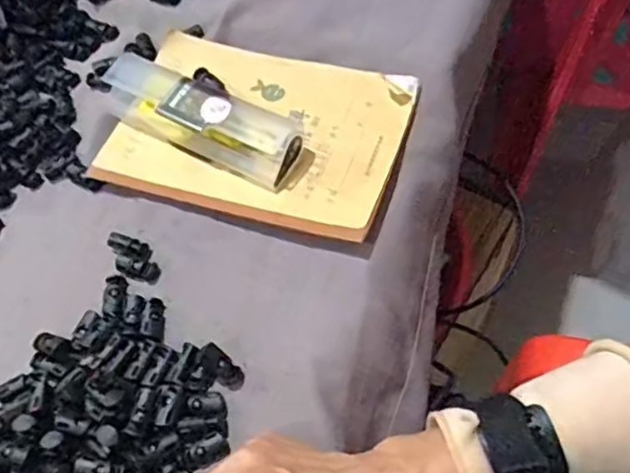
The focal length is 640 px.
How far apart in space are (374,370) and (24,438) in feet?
0.682

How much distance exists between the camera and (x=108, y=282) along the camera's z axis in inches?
16.65

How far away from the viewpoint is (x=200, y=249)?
17.28 inches

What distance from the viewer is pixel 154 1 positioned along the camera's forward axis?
545 mm

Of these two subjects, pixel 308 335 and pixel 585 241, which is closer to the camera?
pixel 308 335

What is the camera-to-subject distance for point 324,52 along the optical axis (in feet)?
1.679

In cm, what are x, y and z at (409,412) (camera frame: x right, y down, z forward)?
(6.2, 11.6, 42.3)

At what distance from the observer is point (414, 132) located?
0.466 m

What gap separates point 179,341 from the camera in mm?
399

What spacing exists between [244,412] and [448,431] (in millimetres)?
127

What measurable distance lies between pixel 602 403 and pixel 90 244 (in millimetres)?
336

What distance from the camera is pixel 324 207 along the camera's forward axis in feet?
1.412

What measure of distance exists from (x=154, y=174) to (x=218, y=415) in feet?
0.596

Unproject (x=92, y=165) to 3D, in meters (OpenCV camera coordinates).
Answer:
(-0.162, -0.052, 0.467)

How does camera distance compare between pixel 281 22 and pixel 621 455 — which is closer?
pixel 621 455

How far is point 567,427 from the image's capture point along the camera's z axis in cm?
32.7

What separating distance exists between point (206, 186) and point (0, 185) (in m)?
0.158

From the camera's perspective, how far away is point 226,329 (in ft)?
1.332

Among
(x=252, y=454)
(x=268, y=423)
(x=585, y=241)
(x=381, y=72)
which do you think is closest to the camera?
(x=252, y=454)

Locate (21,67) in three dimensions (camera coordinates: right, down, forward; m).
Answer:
(-0.242, -0.140, 0.529)

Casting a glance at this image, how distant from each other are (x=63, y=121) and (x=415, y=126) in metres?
0.271

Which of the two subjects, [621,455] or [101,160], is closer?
[621,455]

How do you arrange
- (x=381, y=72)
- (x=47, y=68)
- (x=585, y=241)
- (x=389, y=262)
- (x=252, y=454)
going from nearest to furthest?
1. (x=252, y=454)
2. (x=389, y=262)
3. (x=381, y=72)
4. (x=47, y=68)
5. (x=585, y=241)
